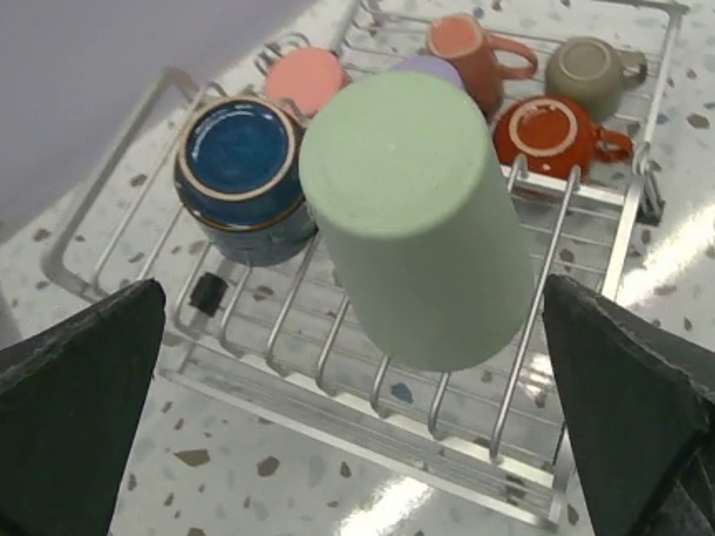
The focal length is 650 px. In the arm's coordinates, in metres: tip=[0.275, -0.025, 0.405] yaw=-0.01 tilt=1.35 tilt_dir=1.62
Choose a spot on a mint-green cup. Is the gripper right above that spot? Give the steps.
Mint-green cup: at (402, 180)
Going straight down, the gripper lands at: (493, 460)
Error right in the picture ≈ 0.006 m, ignoring height (the point only appears left of the landing spot because of the viewpoint)
Error up in the picture ≈ 0.043 m
Picture right, in the arm's axes = (cos(yaw), sin(yaw)) = (cos(-0.01), sin(-0.01)) = (1.000, -0.010)
Picture up, in the arm's axes = (-sin(yaw), cos(yaw)) = (0.010, 1.000)
Move = error right · picture right + error up · picture up = 0.006 · (1.000, -0.010) + 0.043 · (0.010, 1.000) = (0.006, 0.043) m
New position = tip + move = (0.275, -0.025) + (0.006, 0.043) = (0.281, 0.018) m
Distance to move = √(0.006² + 0.043²) = 0.043 m
Lined up (within 0.02 m)? 0.043 ≥ 0.02, so no
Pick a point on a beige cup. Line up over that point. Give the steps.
Beige cup: at (586, 72)
Going straight down, the gripper lands at: (493, 460)
Error right in the picture ≈ 0.102 m
Error up in the picture ≈ 0.272 m
Picture right, in the arm's axes = (cos(yaw), sin(yaw)) = (cos(-0.01), sin(-0.01)) = (1.000, -0.010)
Picture up, in the arm's axes = (-sin(yaw), cos(yaw)) = (0.010, 1.000)
Move = error right · picture right + error up · picture up = 0.102 · (1.000, -0.010) + 0.272 · (0.010, 1.000) = (0.105, 0.271) m
New position = tip + move = (0.275, -0.025) + (0.105, 0.271) = (0.380, 0.246) m
Distance to move = √(0.105² + 0.271²) = 0.291 m
Lined up to begin with (within 0.02 m)? 0.291 ≥ 0.02, so no
